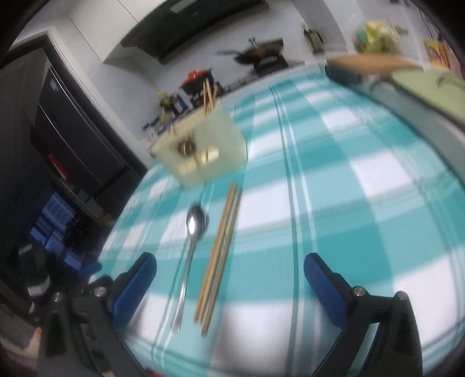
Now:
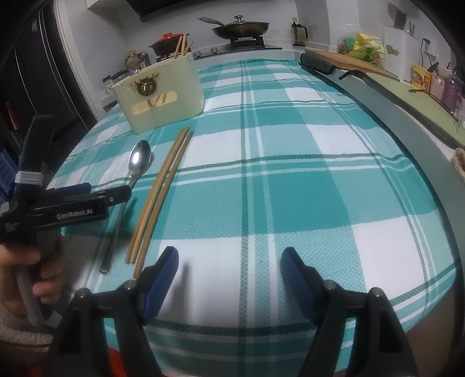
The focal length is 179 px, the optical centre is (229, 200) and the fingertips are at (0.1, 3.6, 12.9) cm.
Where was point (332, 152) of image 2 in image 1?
[376, 191]
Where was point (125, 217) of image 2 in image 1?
[190, 279]
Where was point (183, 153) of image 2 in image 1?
[235, 216]
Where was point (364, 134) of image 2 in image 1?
[406, 157]
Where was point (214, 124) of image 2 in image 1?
[261, 178]
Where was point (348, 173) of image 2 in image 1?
[394, 219]
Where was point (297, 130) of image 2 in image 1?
[341, 173]
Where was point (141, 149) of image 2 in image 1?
[195, 216]
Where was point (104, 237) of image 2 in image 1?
[172, 298]
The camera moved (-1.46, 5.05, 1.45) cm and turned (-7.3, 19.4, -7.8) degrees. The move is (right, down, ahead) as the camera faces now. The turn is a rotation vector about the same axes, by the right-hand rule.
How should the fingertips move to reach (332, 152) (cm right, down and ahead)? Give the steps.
Same point in image 1: (376, 191)
Lens distortion: too large to triangulate
Estimated depth: about 19.3 cm
Right of the camera: about 13.0 cm
Down from the camera: about -6.1 cm
From the fingertips = (right, down, depth) - fingertips = (13.0, -6.1, 19.3) - (0.1, 3.6, 12.9) = (12.9, -9.7, 6.4) cm
Between the fingers? no
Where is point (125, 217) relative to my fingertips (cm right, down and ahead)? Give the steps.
Same point in image 1: (190, 279)
Lens distortion: too large to triangulate
Estimated depth: about 18.9 cm
Right of the camera: about -12.5 cm
Down from the camera: about 2.0 cm
From the fingertips = (right, down, depth) - fingertips = (-12.5, 2.0, 18.9) - (0.1, 3.6, 12.9) = (-12.6, -1.6, 6.0) cm
Between the fingers? no
